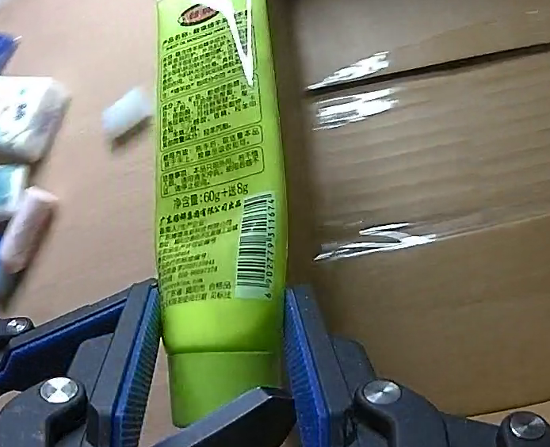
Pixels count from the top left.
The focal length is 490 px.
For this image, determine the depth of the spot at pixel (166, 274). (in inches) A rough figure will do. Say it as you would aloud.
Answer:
five inches
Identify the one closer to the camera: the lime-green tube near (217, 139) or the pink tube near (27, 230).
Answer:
the lime-green tube
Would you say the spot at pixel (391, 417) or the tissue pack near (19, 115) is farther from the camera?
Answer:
the tissue pack near (19, 115)
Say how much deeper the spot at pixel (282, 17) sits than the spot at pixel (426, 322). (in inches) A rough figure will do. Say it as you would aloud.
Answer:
two inches
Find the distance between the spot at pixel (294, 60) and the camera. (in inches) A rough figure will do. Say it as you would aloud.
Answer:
ten inches
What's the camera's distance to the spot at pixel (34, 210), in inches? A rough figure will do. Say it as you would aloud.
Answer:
eleven inches
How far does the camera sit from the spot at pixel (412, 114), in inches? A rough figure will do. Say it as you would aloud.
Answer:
nine inches
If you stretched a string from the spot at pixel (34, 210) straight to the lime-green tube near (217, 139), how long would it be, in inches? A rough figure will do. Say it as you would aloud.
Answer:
eight inches
